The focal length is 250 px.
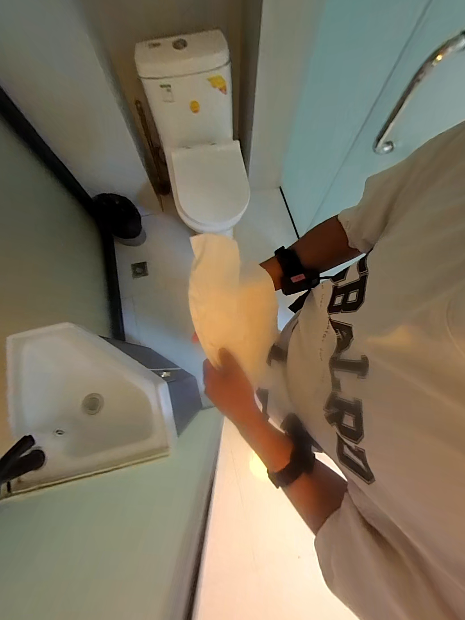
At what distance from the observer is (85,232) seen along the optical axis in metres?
1.327

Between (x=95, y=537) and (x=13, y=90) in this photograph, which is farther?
(x=13, y=90)

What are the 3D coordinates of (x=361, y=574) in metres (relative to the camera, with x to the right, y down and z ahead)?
(0.124, 0.255, 0.242)

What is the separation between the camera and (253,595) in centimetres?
161.6

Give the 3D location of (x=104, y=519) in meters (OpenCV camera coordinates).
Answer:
(-0.239, 0.392, 0.470)

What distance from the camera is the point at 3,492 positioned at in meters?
0.555

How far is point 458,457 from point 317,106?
118.5 cm

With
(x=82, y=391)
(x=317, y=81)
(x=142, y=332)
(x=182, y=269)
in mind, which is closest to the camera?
(x=82, y=391)

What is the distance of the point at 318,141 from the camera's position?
1111mm

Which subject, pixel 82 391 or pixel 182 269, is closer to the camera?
pixel 82 391

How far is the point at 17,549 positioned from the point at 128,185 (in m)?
1.539

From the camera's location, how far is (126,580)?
15.29 inches

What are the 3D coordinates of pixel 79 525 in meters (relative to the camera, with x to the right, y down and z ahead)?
(-0.276, 0.389, 0.453)

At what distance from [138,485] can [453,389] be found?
1.981ft

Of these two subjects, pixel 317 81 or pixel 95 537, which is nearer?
pixel 95 537

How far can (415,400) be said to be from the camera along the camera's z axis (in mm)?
185

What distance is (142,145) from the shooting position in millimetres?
1370

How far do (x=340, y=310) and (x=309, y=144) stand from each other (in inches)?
45.93

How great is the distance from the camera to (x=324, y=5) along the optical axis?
0.572 metres

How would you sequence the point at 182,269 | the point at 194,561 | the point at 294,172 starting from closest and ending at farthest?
the point at 194,561
the point at 294,172
the point at 182,269

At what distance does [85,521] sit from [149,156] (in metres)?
1.617

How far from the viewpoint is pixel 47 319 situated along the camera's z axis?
1.244 metres

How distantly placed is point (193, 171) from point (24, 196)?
803mm
